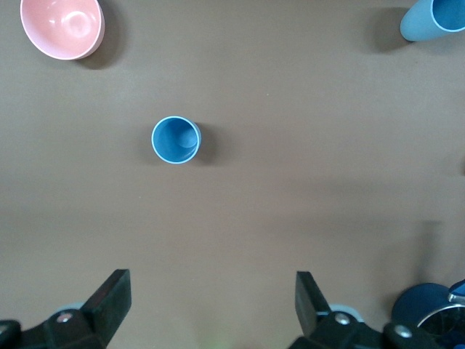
Q: How far is it, along the gripper's heading, from the fingertips to the cup @ (176, 137)?
Options: 175.7cm | 41.6cm | 85.5cm | 20.2cm
A: 41.6cm
Q: Is the closest approach of the TCP's axis to the cup @ (176, 137) within 5cm?
Options: No | Yes
A: No
